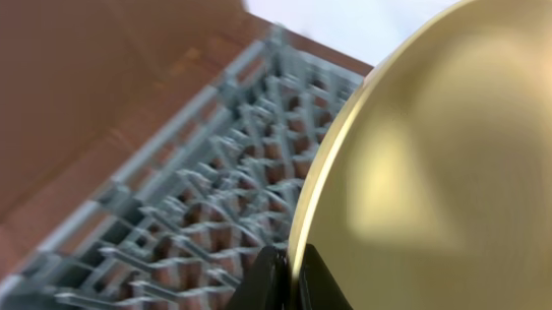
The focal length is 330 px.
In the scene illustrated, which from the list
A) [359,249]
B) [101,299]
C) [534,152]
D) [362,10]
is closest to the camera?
[359,249]

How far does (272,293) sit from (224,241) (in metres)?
0.344

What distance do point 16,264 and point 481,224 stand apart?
542 mm

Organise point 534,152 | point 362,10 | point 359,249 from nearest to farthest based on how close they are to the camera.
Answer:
point 359,249 → point 534,152 → point 362,10

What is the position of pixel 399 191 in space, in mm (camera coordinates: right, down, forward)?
(43, 13, 115)

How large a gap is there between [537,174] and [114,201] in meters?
0.381

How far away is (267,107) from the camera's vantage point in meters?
0.485

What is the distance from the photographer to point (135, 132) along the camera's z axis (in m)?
0.531

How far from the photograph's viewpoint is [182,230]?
16.24 inches

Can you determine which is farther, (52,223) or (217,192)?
(52,223)

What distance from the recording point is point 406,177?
0.379ft

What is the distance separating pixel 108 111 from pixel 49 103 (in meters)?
0.087

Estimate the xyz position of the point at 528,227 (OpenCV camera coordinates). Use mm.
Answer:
(116, 33, 148)

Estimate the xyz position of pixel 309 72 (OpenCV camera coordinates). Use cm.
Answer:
(5.0, -12.2, 48.7)

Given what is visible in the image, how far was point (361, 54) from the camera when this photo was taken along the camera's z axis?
0.504m

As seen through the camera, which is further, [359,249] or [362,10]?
[362,10]

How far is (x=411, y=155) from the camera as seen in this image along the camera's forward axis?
115 millimetres

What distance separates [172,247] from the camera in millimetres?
408

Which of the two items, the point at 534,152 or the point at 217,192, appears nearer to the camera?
the point at 534,152

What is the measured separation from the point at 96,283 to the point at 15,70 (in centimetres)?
27.8

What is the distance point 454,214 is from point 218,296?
0.306 meters

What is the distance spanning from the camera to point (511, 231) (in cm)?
14.4

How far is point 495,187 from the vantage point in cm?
13.6
